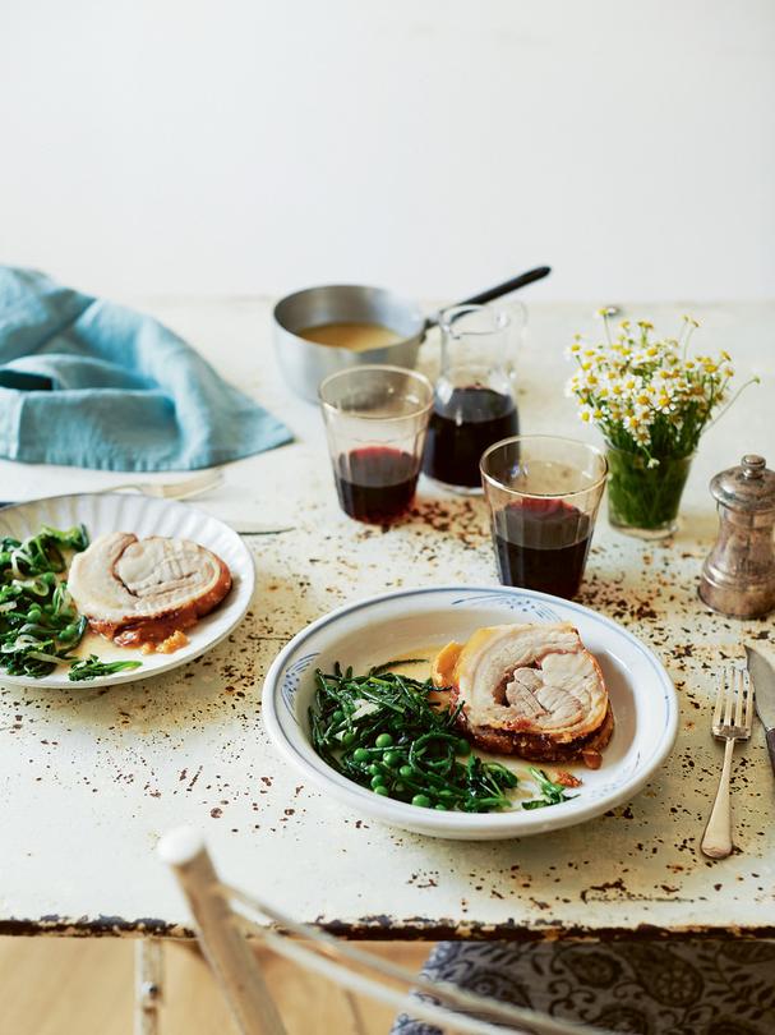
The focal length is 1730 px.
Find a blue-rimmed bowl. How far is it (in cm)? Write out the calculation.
Pixel: (458, 621)
Edge pixels: (267, 675), (677, 725)
Apparent span = √((677 − 267)² + (725 − 675)²) = 413 px
True span ≈ 26.9 cm
Depth = focal length × true span ÷ apparent span = 1730 × 26.9 ÷ 413 = 112.7 cm
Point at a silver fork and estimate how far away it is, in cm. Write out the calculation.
Pixel: (729, 734)
Edge pixels: (715, 858), (738, 668)
Apparent span = √((738 − 715)² + (858 − 668)²) = 191 px
True span ≈ 12.3 cm
Depth = focal length × true span ÷ apparent span = 1730 × 12.3 ÷ 191 = 111.4 cm
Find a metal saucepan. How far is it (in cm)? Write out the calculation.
Pixel: (358, 309)
Edge pixels: (276, 348), (549, 271)
Apparent span = √((549 − 276)² + (348 − 271)²) = 284 px
True span ≈ 25.6 cm
Depth = focal length × true span ÷ apparent span = 1730 × 25.6 ÷ 284 = 155.9 cm
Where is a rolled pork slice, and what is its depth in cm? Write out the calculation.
Pixel: (529, 691)
Edge pixels: (439, 653), (612, 727)
Apparent span = √((612 − 439)² + (727 − 653)²) = 188 px
True span ≈ 12.0 cm
Depth = focal length × true span ÷ apparent span = 1730 × 12.0 ÷ 188 = 110.4 cm
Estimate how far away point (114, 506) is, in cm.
132.7
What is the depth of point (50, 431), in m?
1.456
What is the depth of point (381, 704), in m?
1.100
